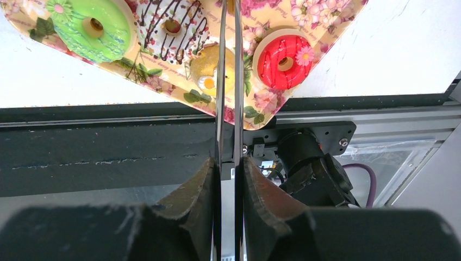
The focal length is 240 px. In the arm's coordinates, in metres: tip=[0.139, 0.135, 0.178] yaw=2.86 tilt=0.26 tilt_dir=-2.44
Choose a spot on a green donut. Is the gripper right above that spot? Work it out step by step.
Green donut: at (93, 30)
Spot straight below the gripper: (212, 76)
Error right in the picture ≈ -0.107 m
Error up in the picture ≈ 0.049 m
Picture right, in the arm's axes = (cos(yaw), sin(yaw)) = (cos(2.86), sin(2.86)) = (-0.961, 0.278)
Picture up, in the arm's axes = (-sin(yaw), cos(yaw)) = (-0.278, -0.961)
Move = error right × picture right + error up × picture up = -0.107 × (-0.961, 0.278) + 0.049 × (-0.278, -0.961) = (0.089, -0.077) m
Target = tip + move = (0.139, 0.135) + (0.089, -0.077) = (0.228, 0.058) m
Distance to move = √(0.089² + (-0.077)²) = 0.118 m
Lined up (within 0.02 m)? 0.118 ≥ 0.02, so no
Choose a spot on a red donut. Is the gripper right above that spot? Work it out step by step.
Red donut: at (288, 49)
Spot straight below the gripper: (212, 76)
Error right in the picture ≈ 0.081 m
Error up in the picture ≈ 0.023 m
Picture right, in the arm's axes = (cos(yaw), sin(yaw)) = (cos(2.86), sin(2.86)) = (-0.961, 0.278)
Picture up, in the arm's axes = (-sin(yaw), cos(yaw)) = (-0.278, -0.961)
Move = error right × picture right + error up × picture up = 0.081 × (-0.961, 0.278) + 0.023 × (-0.278, -0.961) = (-0.084, 0.000) m
Target = tip + move = (0.139, 0.135) + (-0.084, 0.000) = (0.055, 0.135) m
Distance to move = √((-0.084)² + 0.000²) = 0.084 m
Lined up (within 0.02 m)? 0.084 ≥ 0.02, so no
